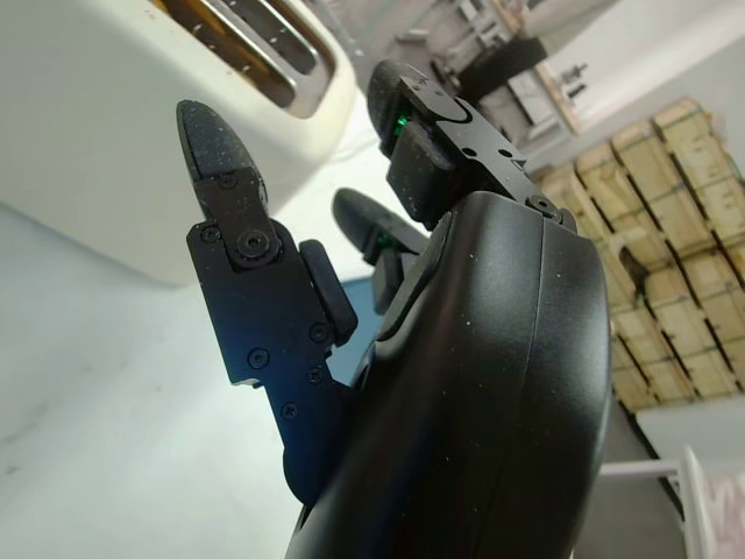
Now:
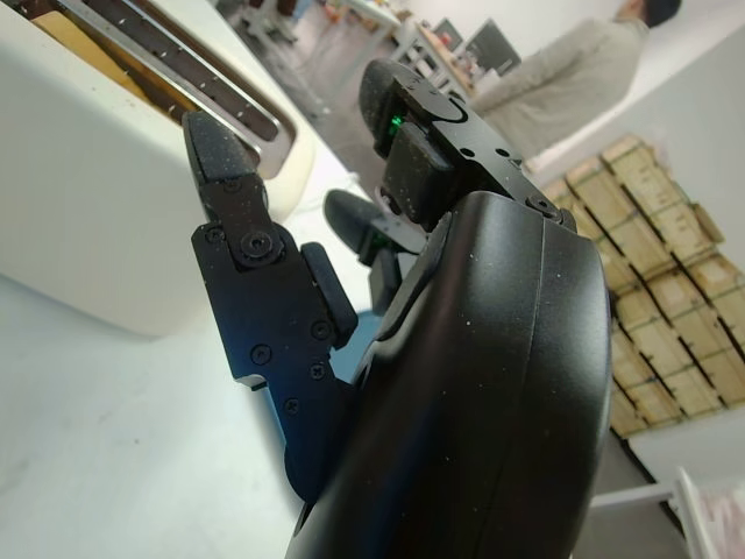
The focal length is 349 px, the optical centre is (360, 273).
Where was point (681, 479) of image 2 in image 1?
[687, 458]
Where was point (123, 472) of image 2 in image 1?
[145, 418]
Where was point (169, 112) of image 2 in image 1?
[194, 32]
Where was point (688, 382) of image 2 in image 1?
[707, 364]
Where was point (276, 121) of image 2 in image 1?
[314, 51]
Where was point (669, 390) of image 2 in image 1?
[686, 370]
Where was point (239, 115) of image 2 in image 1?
[272, 42]
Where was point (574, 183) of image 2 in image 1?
[619, 148]
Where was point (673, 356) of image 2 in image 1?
[696, 338]
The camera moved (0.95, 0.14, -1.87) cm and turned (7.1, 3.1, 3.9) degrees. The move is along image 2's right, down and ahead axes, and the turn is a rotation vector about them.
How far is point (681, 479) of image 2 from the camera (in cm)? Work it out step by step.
In image 1: (687, 458)
Lens distortion: too large to triangulate
Estimated depth ≈ 123.7 cm
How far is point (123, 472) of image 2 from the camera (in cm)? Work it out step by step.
In image 1: (145, 418)
Lens distortion: small
Without the rotation = (145, 418) rotated by (-7.1, -3.1, -3.9) degrees = (115, 495)
Shift in y = 495 - 472 = 23 px
Pixels from centre = 495 - 273 = 222 px
Depth = (focal length * move down - pixels from centre * move ahead) / shift = (349 * 0.14 - 222 * (-1.87)) / 23 = (48.86 - (-415.14)) / 23 = 464 / 23 = 20.2 cm
